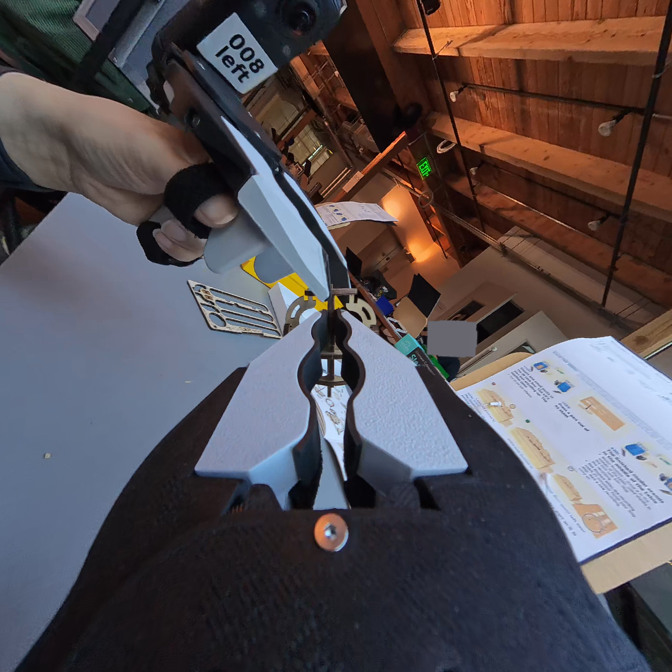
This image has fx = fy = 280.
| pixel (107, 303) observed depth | 0.26 m |
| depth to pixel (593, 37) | 2.16 m |
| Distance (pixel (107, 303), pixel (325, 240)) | 0.22 m |
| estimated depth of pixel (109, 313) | 0.26 m |
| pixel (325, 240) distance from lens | 0.18 m |
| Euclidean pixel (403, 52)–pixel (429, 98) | 0.98 m |
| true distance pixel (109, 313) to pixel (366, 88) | 5.70 m |
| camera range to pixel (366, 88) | 4.40 m |
